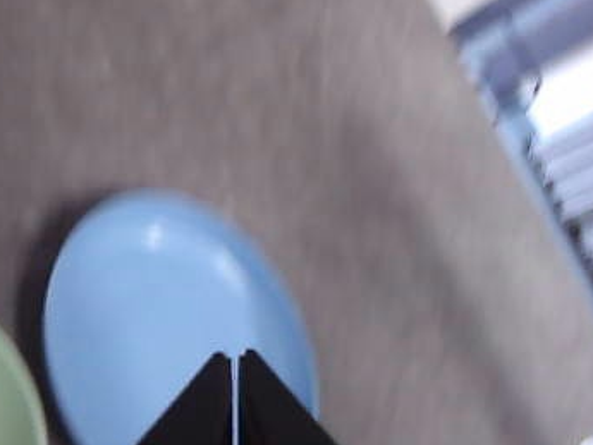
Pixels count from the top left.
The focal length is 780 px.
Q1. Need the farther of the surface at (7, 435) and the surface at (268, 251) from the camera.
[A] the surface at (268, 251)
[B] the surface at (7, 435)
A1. A

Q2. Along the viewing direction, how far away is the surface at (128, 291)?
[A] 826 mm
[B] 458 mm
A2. B

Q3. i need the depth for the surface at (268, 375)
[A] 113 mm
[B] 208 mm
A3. A

